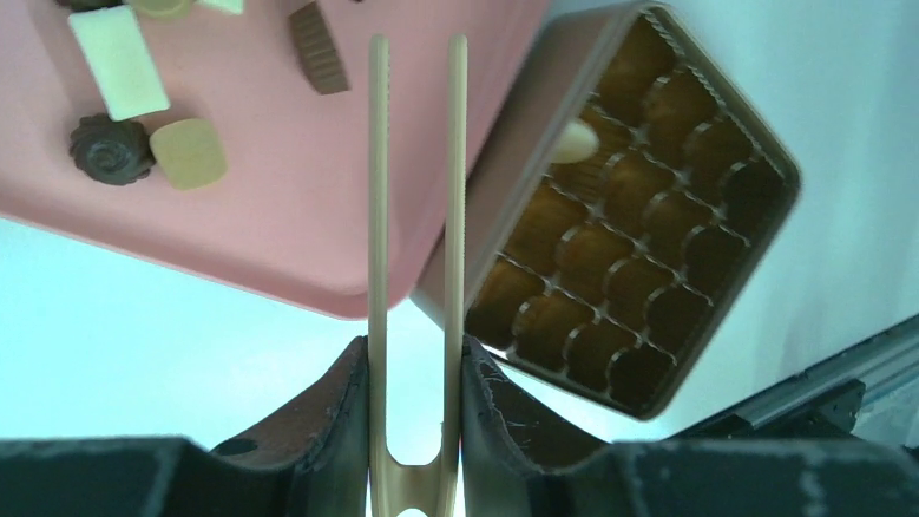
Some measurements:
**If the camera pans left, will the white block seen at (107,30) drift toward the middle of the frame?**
yes

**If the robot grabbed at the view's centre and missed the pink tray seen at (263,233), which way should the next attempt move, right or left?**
left

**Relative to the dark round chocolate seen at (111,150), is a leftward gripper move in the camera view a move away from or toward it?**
toward

